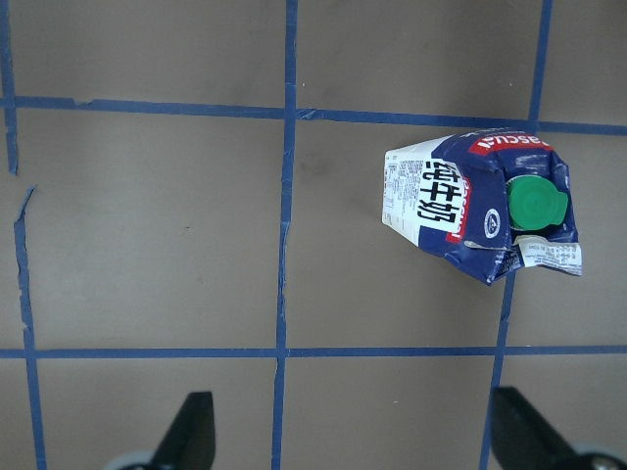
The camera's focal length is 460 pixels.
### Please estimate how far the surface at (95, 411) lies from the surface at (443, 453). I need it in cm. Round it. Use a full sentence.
The distance separating the surface at (95, 411) and the surface at (443, 453) is roughly 38 centimeters.

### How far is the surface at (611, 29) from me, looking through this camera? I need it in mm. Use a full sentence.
The estimated depth of the surface at (611, 29) from the camera is 434 millimeters.

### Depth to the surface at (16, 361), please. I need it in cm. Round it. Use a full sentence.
The camera sees the surface at (16, 361) at a depth of 45 centimeters.

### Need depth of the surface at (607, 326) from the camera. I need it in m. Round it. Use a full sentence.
From the lens, the surface at (607, 326) is about 0.50 meters away.

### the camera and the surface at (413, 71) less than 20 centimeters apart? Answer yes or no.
No.

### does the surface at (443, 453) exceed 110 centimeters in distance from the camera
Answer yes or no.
No.

